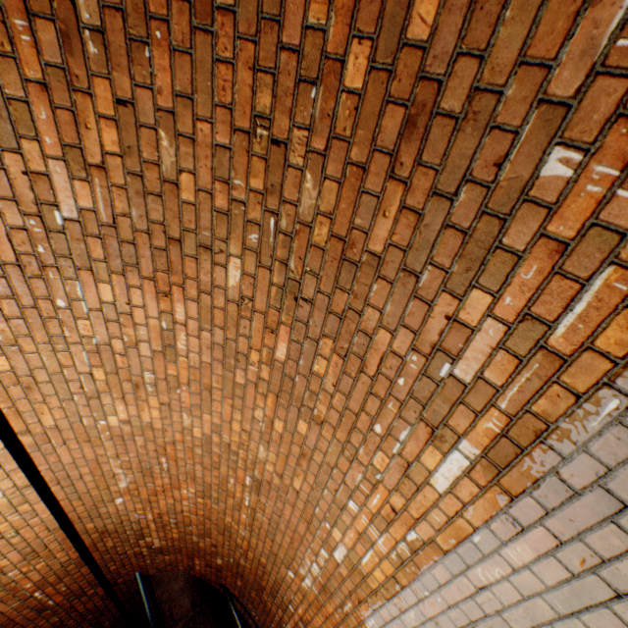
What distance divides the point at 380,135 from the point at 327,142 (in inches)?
8.9

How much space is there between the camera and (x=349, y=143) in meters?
1.25

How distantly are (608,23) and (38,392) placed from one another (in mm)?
3526

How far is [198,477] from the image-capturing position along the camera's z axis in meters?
3.38

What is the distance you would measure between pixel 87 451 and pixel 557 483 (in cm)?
364

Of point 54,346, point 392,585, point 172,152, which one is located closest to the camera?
point 172,152

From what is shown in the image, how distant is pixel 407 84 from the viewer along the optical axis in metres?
1.06

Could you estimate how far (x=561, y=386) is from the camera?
1028 millimetres

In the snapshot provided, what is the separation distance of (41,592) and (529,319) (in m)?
5.98

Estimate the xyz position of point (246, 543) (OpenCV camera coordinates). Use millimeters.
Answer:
(-837, 2853, 3910)

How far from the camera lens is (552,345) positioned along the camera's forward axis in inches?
40.0

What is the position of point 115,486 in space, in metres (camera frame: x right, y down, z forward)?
(-2.19, 1.90, 3.46)

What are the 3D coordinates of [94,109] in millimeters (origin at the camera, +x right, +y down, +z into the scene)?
(-1009, -941, 1444)

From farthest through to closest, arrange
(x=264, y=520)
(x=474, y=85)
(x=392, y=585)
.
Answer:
(x=264, y=520), (x=392, y=585), (x=474, y=85)

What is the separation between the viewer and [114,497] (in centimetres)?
360

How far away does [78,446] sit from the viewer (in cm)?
292

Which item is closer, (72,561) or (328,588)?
(328,588)

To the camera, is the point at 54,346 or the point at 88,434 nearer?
the point at 54,346

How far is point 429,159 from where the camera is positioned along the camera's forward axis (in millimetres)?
1105

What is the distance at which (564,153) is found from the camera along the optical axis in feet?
2.84

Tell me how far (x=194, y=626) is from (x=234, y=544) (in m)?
2.15

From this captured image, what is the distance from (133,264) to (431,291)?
5.62 feet

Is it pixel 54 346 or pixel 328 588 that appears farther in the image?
pixel 328 588
